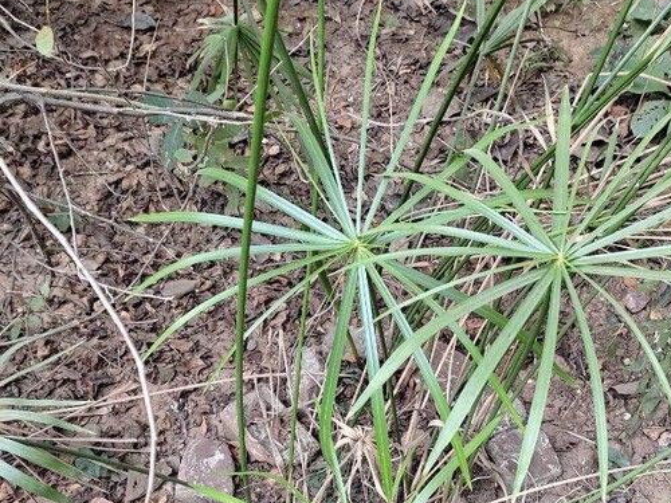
Tell me if the narrow grass-like leaf at column 593, row 388 is nearer to the camera than 140 centimeters.
Yes.
What's the length of the vector from pixel column 619, row 423 to the narrow grass-like leaf at column 593, row 388 in centimeters? Leave out the unit.
37
Pixel column 619, row 423 or pixel column 69, row 30, which one's closer?
pixel column 619, row 423
In three-dimensional space, how far apart are pixel column 15, row 341 and pixel column 667, row 491 in centimeters? Leave out the unit.
72
depth of pixel column 667, row 491
I need it in centimeters. Leave out the unit.
124
